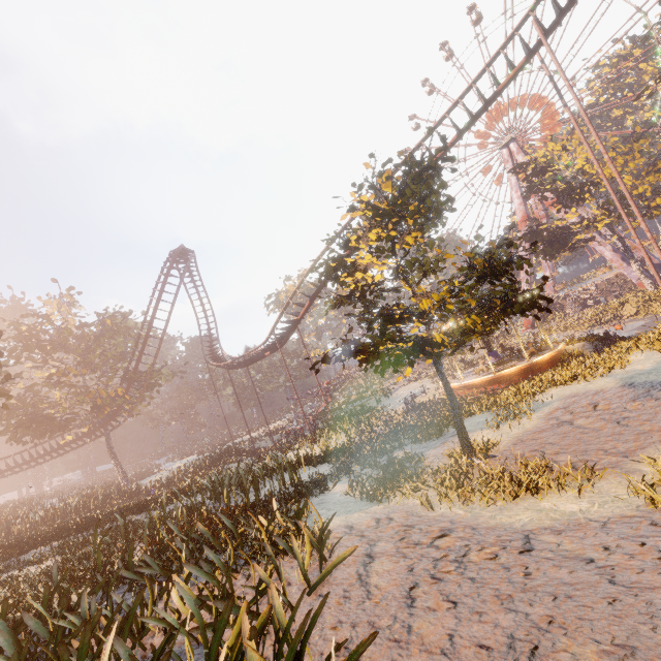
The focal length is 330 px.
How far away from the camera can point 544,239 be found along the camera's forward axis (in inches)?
1350

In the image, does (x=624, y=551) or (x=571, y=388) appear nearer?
(x=624, y=551)

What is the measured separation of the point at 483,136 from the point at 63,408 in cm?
6494

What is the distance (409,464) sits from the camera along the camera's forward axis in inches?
367

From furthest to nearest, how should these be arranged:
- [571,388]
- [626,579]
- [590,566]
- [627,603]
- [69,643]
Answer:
[571,388], [69,643], [590,566], [626,579], [627,603]

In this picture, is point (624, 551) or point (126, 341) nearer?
point (624, 551)

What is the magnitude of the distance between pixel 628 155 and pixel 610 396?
1419 inches

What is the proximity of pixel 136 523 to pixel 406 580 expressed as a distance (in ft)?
39.2

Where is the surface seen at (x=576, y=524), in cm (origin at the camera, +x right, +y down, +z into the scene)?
(328, 258, 441)

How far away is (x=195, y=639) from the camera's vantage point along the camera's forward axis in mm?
3406

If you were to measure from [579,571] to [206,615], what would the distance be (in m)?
4.28

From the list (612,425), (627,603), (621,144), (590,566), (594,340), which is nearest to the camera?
(627,603)

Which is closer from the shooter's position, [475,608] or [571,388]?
[475,608]

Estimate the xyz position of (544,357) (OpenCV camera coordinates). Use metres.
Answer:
(11.93, 1.52, 18.39)

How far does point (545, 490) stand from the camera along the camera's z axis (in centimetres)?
561

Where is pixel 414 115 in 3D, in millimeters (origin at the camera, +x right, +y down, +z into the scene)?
(15998, -40926, 62812)

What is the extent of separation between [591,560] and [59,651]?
4838 millimetres

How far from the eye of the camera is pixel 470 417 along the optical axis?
1288cm

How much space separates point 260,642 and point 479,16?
7189 cm

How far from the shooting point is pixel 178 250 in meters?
33.3

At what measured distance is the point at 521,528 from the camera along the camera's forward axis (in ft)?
15.3

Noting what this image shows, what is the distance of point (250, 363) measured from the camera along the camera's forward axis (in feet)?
106

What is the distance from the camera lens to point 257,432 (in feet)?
164
